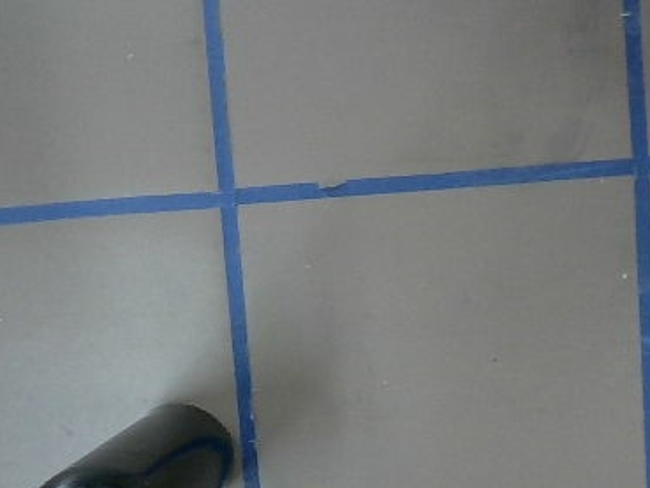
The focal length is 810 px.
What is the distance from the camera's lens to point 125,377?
49.8 centimetres

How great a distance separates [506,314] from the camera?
480 mm

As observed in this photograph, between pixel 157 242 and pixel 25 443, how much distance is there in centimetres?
15.0

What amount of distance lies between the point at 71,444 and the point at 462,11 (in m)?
0.350

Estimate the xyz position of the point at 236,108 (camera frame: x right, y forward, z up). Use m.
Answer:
(-0.051, 0.490, 0.079)

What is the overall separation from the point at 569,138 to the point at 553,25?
6.5 centimetres

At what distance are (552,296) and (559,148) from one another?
3.43 inches

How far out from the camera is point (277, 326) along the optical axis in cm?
49.1

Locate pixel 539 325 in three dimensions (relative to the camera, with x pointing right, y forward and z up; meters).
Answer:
(0.128, 0.478, -0.048)

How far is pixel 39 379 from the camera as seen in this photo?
19.78 inches

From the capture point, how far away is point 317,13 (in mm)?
485

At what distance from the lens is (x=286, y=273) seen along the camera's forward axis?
490mm

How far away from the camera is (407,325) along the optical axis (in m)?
0.484

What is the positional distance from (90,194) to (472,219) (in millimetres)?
228

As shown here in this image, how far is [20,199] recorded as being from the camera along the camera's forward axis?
50.1 centimetres

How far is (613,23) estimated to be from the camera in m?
0.472

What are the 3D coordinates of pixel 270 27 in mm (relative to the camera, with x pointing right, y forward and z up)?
(-31, 488, 126)

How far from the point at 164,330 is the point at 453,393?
179 millimetres
